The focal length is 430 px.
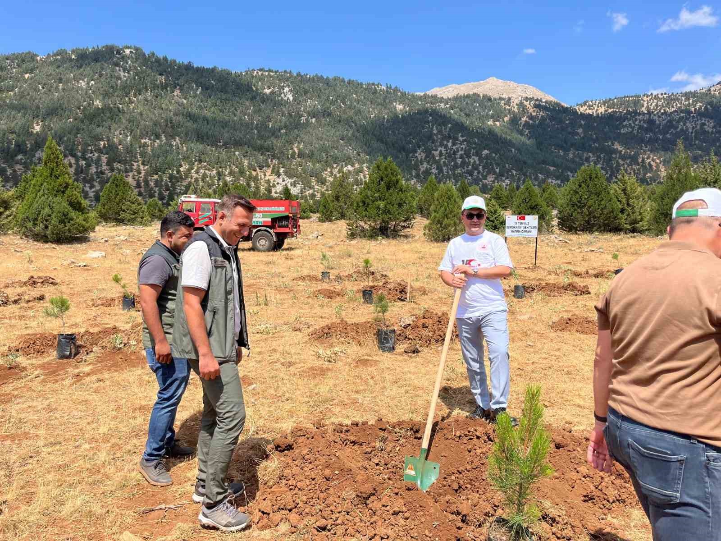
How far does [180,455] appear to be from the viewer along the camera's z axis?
3689 mm

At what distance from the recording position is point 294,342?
6.88m

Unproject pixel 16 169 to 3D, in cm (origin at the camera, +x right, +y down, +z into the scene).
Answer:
(-6200, -1823, 7838)

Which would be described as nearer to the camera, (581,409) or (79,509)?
(79,509)

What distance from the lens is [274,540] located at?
266 centimetres

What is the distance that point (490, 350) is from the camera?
3.75 metres

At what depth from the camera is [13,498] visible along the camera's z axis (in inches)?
122

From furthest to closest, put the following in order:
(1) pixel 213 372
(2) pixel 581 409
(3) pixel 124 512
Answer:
(2) pixel 581 409, (3) pixel 124 512, (1) pixel 213 372

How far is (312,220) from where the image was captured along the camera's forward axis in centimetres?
3916

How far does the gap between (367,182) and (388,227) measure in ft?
9.15

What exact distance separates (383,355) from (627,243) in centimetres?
1843

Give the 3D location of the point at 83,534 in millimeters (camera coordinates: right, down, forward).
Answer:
(-1767, 1681, 2775)

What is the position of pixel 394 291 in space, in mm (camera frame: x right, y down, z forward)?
(775, 484, 10039)

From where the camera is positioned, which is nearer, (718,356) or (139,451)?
(718,356)

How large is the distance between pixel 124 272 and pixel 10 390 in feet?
29.8

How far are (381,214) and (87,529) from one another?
2101cm

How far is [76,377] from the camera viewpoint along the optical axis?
5.50 m

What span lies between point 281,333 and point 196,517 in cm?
454

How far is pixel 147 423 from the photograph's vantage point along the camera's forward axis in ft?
14.1

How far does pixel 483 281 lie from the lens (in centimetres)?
378

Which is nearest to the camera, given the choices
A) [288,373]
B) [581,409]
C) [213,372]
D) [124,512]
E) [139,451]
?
[213,372]

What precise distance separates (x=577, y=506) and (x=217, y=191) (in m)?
45.8

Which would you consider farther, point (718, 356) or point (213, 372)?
point (213, 372)
